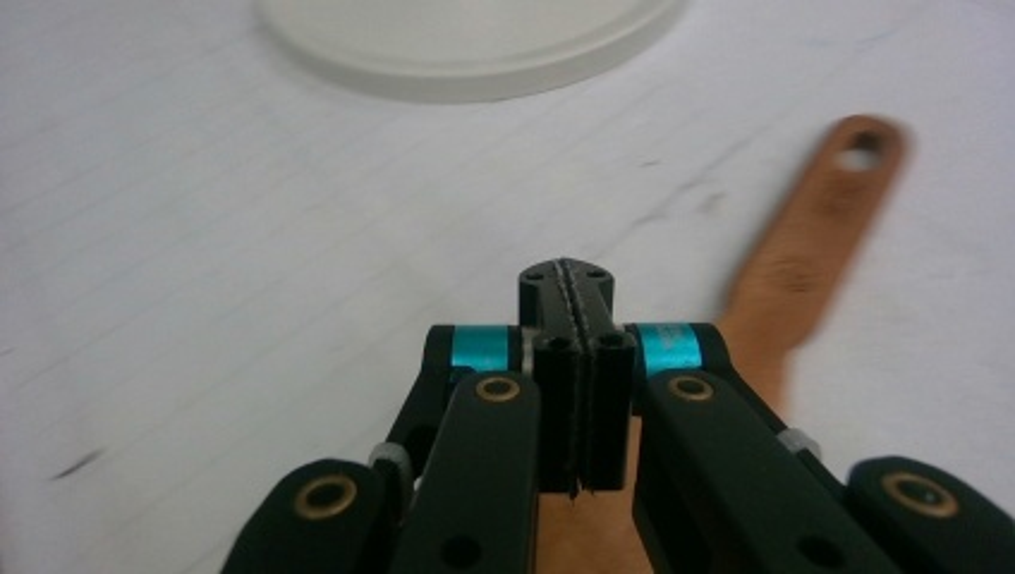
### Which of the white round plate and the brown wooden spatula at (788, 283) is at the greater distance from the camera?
The white round plate.

